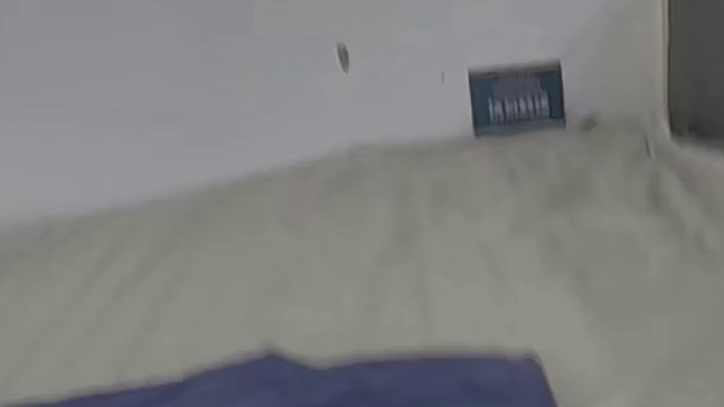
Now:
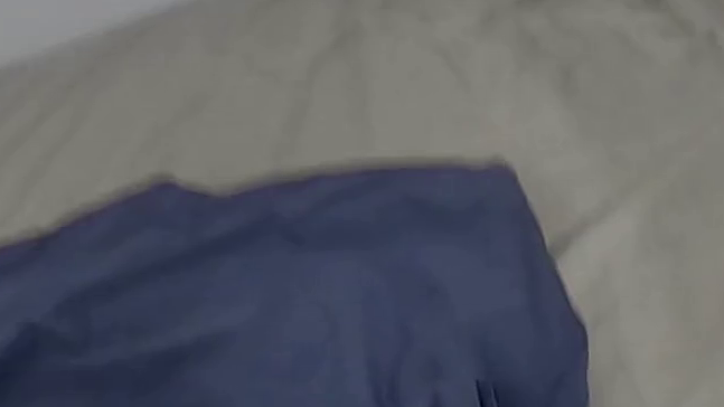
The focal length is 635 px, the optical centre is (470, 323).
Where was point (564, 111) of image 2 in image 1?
[579, 309]
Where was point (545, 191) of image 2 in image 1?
[563, 378]
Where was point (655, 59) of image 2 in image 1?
[652, 261]
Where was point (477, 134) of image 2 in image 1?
[513, 329]
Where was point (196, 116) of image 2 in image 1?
[286, 294]
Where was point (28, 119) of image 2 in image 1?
[129, 272]
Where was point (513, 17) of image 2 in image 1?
[541, 220]
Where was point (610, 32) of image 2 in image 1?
[618, 236]
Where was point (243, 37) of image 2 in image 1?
[317, 221]
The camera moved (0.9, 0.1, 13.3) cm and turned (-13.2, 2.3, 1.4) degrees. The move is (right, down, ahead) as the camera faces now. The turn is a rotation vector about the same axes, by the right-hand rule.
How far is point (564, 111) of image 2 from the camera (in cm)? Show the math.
Match in image 1: (579, 309)
Lens distortion: too large to triangulate
Estimated depth ≈ 41.6 cm
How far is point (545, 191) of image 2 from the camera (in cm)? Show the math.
Match in image 1: (563, 378)
Lens distortion: small
Without the rotation = (563, 378) rotated by (13.2, -2.3, -1.4) degrees = (537, 229)
Shift in y = 229 - 191 = 38 px
Pixels from centre = 229 - 323 = -94 px
Depth = (focal length * move down - pixels from centre * move ahead) / shift = (635 * 0.1 - (-94) * 13.3) / 38 = (63.5 - (-1250.2)) / 38 = 1313.7 / 38 = 34.6 cm
